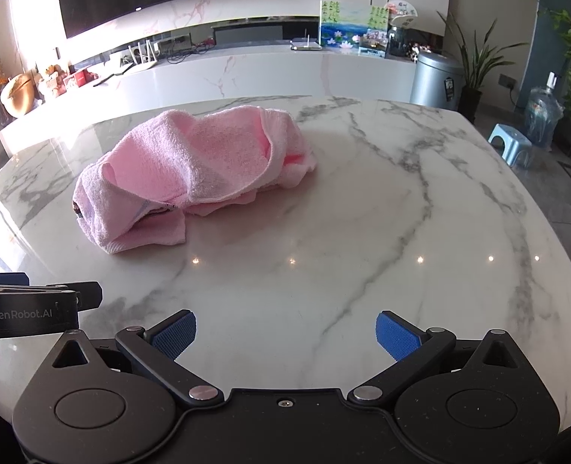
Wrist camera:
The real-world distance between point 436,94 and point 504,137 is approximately forty-three centimetres.
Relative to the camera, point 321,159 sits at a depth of thirty-two centimetres.
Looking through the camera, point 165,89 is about one hundred thirty-two centimetres away.
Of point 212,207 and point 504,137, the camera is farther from point 504,137.
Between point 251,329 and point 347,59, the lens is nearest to point 251,329.
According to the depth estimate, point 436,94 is one hundred six centimetres from the camera.
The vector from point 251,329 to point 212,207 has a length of twelve centimetres.
